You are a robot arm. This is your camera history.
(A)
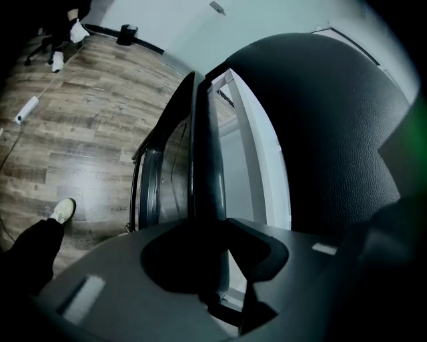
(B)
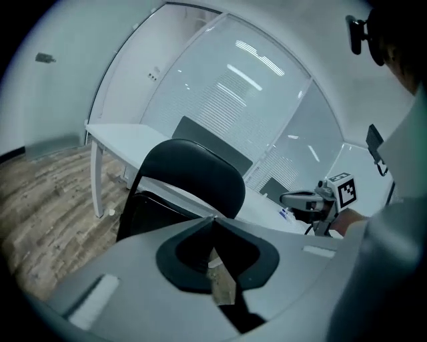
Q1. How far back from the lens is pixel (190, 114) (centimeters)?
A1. 81.5 cm

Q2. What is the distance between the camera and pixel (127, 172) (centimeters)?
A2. 99.5 cm

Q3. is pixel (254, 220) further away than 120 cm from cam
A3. Nope

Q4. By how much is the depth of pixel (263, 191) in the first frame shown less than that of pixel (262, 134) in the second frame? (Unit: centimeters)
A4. 65.1 cm

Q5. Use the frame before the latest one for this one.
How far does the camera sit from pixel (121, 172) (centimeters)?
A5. 55.1 cm

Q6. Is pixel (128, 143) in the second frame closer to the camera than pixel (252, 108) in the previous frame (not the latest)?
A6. Nope

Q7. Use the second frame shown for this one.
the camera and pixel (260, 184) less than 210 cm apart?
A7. Yep

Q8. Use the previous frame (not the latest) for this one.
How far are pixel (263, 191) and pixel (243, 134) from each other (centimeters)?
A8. 19.2 cm

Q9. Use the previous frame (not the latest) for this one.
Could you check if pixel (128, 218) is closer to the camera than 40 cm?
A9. Nope

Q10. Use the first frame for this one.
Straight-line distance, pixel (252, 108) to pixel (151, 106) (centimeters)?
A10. 95.7 cm

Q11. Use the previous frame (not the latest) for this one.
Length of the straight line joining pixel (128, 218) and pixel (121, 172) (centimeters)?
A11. 31.4 cm

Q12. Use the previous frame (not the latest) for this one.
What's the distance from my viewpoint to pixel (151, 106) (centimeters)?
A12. 78.1 cm

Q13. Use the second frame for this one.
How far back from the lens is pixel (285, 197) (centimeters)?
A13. 21.3 cm

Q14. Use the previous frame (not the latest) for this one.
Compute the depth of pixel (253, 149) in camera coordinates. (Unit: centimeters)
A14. 28.7 cm

